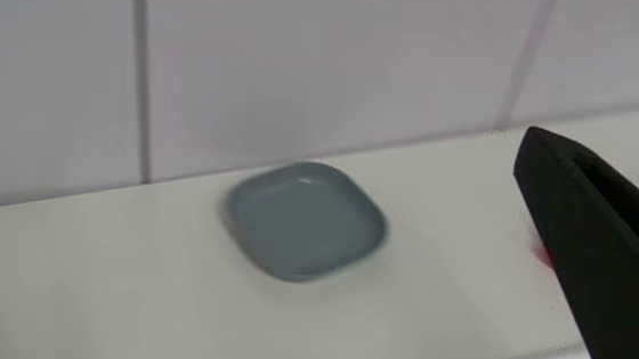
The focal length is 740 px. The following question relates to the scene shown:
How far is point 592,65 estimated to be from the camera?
2.785 feet

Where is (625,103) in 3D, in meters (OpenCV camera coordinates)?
(0.346, -0.088, 0.917)

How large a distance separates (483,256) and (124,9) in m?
0.39

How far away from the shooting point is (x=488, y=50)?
0.78 meters

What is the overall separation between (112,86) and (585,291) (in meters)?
0.58

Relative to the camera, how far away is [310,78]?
71.4cm

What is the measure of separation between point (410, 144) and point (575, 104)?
204 mm

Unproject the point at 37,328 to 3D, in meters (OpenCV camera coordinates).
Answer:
(-0.235, 0.125, 0.584)

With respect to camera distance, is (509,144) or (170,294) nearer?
(170,294)

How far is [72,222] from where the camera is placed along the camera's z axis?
0.68 meters

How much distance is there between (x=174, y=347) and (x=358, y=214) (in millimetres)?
225

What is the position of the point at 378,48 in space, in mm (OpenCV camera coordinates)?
(52, -125, 720)

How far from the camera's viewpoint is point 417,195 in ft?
2.51

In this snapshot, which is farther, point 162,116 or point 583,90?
point 583,90

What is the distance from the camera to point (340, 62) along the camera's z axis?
71.5 centimetres

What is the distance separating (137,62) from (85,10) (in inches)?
2.74

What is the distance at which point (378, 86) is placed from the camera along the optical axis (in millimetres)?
755

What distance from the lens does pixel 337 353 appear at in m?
0.61

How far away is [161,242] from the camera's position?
0.67 meters

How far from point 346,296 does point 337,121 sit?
197 mm

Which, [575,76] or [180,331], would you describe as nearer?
[180,331]

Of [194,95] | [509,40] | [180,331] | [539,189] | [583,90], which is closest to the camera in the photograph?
[539,189]

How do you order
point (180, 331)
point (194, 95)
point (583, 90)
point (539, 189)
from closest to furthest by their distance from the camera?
point (539, 189), point (180, 331), point (194, 95), point (583, 90)
